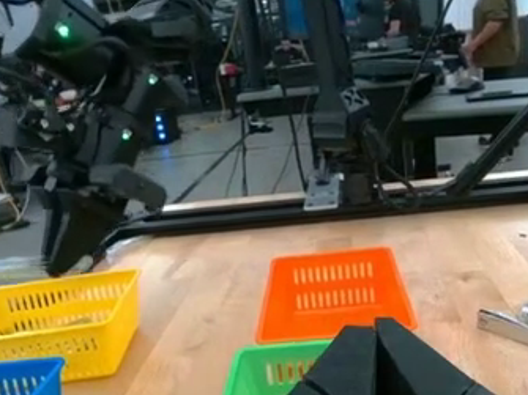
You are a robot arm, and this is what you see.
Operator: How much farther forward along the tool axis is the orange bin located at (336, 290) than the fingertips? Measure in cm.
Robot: 34.8 cm
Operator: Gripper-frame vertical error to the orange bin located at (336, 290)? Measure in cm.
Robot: down by 15.1 cm
